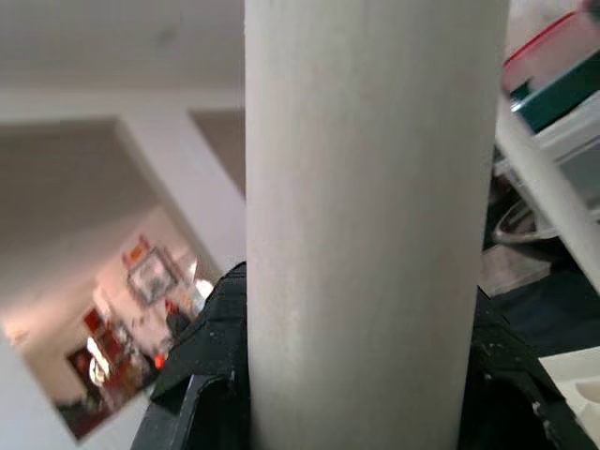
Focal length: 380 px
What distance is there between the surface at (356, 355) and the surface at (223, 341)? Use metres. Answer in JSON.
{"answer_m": 0.022}

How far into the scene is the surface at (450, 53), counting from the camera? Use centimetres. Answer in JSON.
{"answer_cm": 5.3}

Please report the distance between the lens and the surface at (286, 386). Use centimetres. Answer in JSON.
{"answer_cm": 5.5}

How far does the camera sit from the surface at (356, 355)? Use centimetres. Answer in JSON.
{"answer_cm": 5.2}

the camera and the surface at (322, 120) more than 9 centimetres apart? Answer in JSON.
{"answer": false}

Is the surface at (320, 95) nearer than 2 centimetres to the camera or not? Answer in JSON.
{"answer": false}

